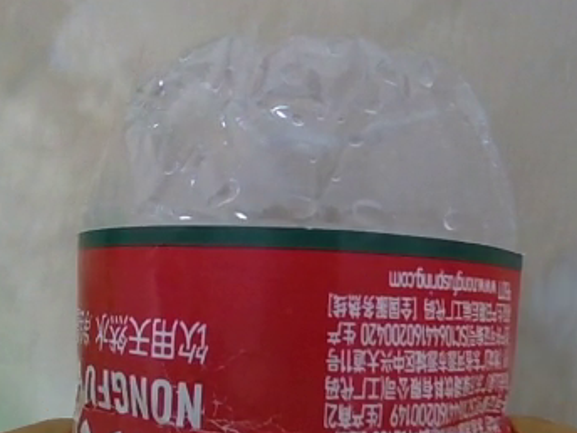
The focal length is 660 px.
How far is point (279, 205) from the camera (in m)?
0.074
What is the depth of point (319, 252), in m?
0.070
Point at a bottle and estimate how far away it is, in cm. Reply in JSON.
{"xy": [299, 266], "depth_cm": 6.9}
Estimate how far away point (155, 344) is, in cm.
7.1
